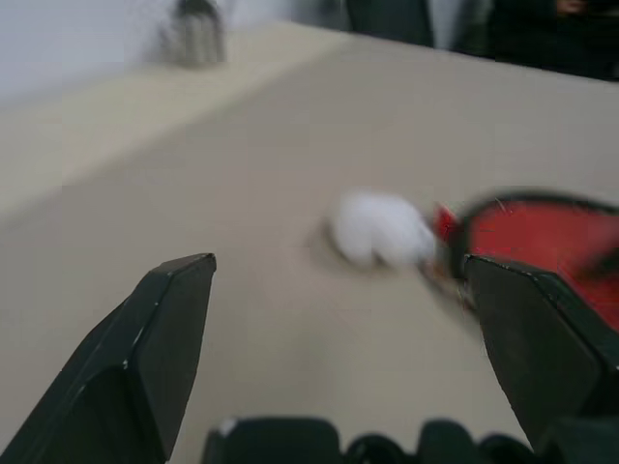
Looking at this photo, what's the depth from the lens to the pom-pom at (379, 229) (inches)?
11.5 in

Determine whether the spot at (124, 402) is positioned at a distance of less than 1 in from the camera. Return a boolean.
false

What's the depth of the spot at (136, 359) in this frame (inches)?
2.4 in

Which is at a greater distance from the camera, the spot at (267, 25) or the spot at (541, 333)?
the spot at (267, 25)

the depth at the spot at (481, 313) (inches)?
3.6 in

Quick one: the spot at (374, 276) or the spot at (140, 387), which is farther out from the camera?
the spot at (374, 276)

